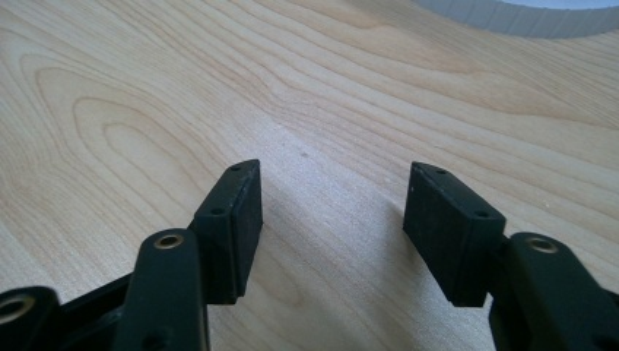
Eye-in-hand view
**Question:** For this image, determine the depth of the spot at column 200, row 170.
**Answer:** Around 11.9 centimeters.

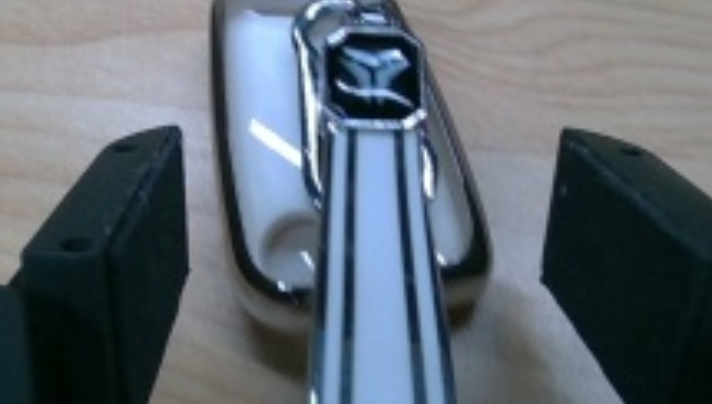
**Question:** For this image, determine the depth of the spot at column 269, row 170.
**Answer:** Around 10.0 centimeters.

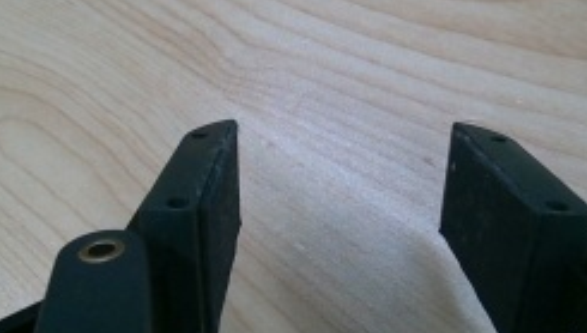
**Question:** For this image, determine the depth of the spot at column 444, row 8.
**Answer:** Around 15.4 centimeters.

